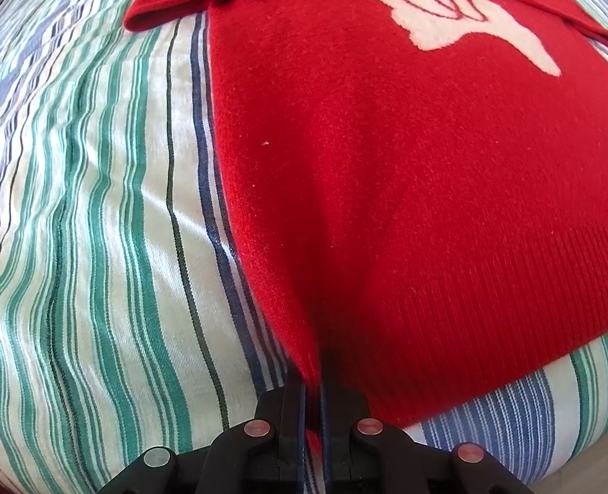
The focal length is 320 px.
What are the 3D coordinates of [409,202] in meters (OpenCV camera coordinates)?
(0.037, -0.016, 0.109)

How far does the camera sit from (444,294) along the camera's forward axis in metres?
0.10

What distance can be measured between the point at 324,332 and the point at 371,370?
19 millimetres

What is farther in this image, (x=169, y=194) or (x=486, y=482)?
(x=169, y=194)

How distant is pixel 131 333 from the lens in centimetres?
10.6

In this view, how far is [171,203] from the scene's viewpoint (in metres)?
0.12

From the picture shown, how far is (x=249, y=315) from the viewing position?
0.340 ft

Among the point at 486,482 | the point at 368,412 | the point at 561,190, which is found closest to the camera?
the point at 486,482

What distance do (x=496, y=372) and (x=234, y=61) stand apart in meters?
0.17

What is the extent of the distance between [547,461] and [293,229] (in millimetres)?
135

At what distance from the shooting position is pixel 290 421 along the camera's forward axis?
0.07 meters

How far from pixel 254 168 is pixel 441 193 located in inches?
2.69

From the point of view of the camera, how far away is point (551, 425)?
8.0 cm

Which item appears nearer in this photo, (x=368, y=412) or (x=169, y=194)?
(x=368, y=412)

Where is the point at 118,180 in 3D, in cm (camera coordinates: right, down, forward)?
(-8.7, -3.4, 13.3)

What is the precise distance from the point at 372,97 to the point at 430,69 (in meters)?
0.04

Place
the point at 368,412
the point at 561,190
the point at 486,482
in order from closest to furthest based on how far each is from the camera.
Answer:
1. the point at 486,482
2. the point at 368,412
3. the point at 561,190

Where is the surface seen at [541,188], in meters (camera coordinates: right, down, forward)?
(0.099, -0.028, 0.108)

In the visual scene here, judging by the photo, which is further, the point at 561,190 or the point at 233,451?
the point at 561,190

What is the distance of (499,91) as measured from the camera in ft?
0.41

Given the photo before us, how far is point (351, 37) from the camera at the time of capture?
13.9 cm

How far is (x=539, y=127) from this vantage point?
0.388 ft
